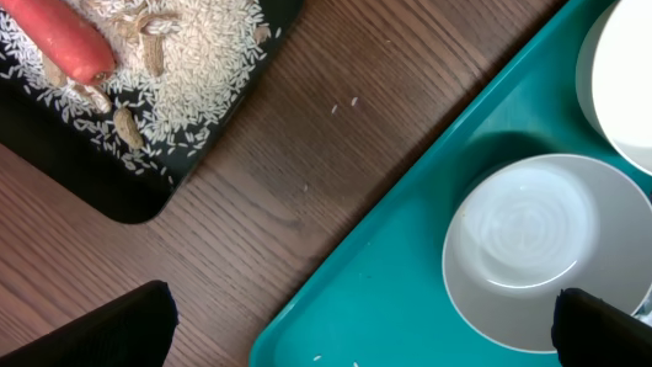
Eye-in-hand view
Q: Gripper shoves the carrot sideways, camera view: which way does it go, left or right?
A: left
Q: Suppose someone pokes the black tray seen at <131, 197> so it slides right in the picture; does it go toward the centre or away from the centre of the frame?
A: toward the centre
